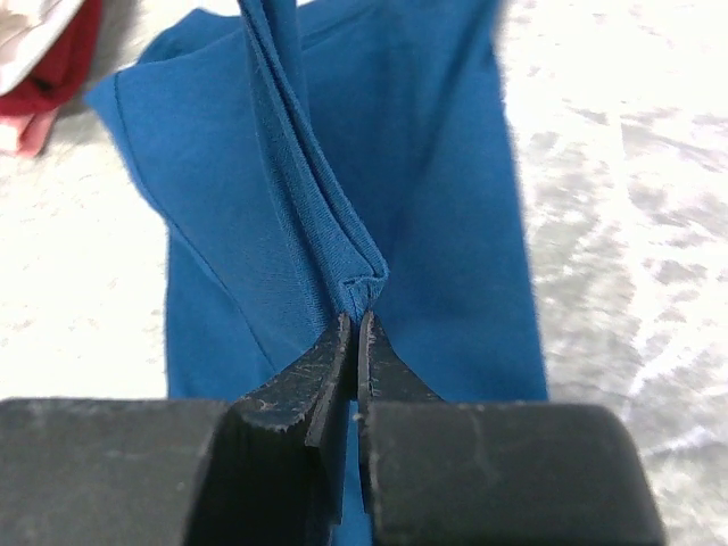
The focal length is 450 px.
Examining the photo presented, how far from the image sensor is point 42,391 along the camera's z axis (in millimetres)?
294

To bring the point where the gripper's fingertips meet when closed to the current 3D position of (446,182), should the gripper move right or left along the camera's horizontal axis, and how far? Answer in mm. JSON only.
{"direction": "right", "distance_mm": 45}

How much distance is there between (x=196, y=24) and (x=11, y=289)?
22.5 centimetres

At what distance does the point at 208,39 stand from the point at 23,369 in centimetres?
25.4

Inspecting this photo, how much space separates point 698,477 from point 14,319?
41.7cm

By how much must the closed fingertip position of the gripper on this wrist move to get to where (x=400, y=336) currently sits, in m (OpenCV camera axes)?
(0.020, 0.016, 0.088)

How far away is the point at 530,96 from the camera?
244 mm

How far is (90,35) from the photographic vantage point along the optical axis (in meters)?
0.311

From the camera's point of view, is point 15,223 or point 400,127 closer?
point 400,127

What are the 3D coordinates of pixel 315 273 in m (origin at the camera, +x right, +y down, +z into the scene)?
(-0.021, 0.001, 0.163)

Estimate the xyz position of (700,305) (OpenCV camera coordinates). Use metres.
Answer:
(0.156, 0.016, 0.211)

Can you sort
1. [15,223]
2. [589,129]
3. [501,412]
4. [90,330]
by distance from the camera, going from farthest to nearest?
[15,223] → [90,330] → [589,129] → [501,412]

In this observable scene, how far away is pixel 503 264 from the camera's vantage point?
0.229 meters

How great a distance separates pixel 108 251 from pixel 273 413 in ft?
0.913

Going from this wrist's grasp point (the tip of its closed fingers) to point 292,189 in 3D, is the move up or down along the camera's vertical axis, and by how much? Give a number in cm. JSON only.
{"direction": "up", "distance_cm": 4.8}

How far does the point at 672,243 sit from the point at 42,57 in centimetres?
38.3

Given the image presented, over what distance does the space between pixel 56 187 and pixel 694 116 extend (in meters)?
0.399

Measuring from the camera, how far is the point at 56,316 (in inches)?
11.78

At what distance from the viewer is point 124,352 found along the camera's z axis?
282 mm

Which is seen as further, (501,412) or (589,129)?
(589,129)

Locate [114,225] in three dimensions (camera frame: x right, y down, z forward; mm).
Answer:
(-174, -30, 298)

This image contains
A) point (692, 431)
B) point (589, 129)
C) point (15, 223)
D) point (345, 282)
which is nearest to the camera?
point (345, 282)

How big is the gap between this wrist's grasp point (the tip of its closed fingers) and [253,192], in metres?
0.102

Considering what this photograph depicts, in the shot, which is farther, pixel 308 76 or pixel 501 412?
pixel 308 76

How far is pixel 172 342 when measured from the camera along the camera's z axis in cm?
26.5

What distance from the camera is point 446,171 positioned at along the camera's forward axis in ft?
0.790

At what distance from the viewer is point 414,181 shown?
245mm
